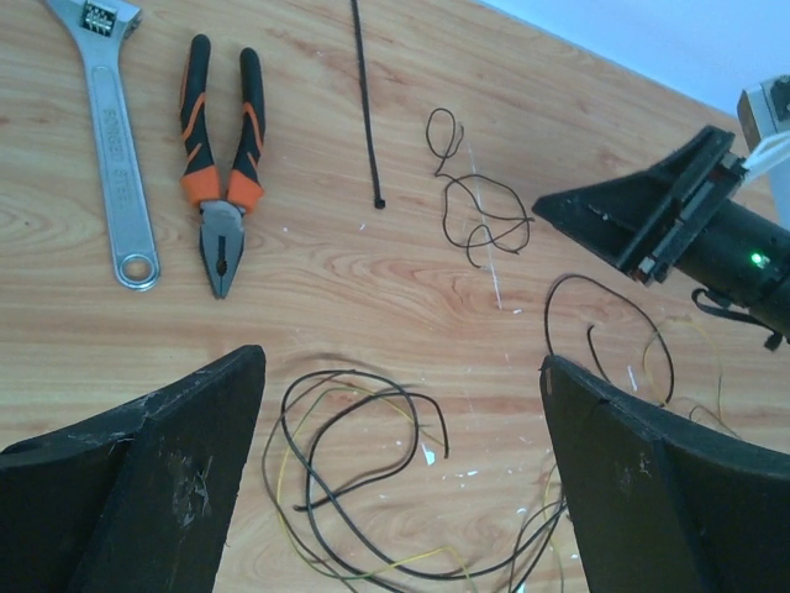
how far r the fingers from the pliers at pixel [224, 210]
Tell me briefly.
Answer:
Close to 0.238 m.
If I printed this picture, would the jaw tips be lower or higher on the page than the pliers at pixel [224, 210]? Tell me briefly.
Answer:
In the picture, the jaw tips appear lower than the pliers at pixel [224, 210].
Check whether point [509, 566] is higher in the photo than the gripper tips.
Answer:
No.
